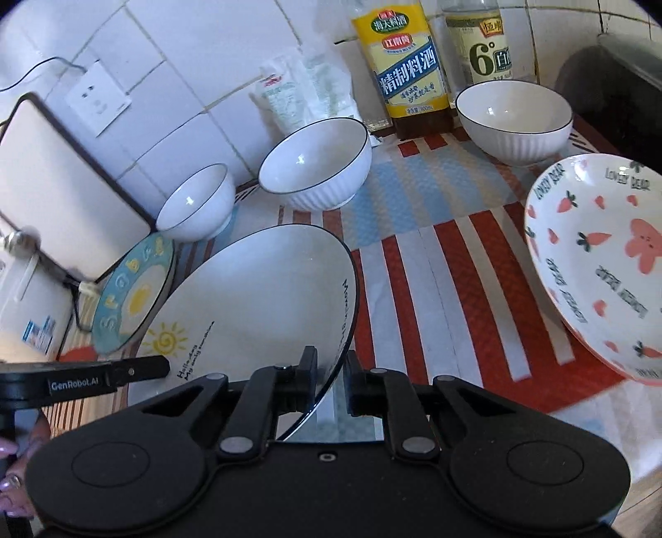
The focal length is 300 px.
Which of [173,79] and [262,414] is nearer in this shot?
[262,414]

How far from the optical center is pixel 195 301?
233 mm

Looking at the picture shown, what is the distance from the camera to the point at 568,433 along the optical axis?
0.049 meters

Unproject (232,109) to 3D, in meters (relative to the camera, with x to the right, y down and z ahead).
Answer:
(-0.123, -0.235, 0.344)

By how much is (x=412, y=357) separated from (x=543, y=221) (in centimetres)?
14.2

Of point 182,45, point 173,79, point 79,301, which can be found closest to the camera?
point 182,45

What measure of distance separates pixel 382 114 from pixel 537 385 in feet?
1.184

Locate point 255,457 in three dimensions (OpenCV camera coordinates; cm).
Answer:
(-1.4, 3.4, 5.4)

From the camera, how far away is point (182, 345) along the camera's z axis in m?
0.216

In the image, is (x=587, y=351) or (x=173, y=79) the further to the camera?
(x=173, y=79)

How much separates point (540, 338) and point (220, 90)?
42.6cm

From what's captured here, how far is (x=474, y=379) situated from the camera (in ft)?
0.570

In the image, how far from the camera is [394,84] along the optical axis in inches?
10.79

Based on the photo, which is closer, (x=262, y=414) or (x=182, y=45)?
(x=262, y=414)

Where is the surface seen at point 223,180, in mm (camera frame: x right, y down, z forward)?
(-121, -127, 337)

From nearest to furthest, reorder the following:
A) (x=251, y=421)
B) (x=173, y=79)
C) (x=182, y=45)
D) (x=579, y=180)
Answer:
(x=251, y=421) → (x=579, y=180) → (x=182, y=45) → (x=173, y=79)

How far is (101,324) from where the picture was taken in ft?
1.252

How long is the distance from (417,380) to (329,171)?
0.757ft

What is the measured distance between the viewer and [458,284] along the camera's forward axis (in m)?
0.214

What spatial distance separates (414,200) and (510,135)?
11.2 cm

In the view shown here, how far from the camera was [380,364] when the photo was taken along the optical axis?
0.207 m

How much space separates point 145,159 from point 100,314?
9.92 inches

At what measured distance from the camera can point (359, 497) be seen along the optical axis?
1.73 inches
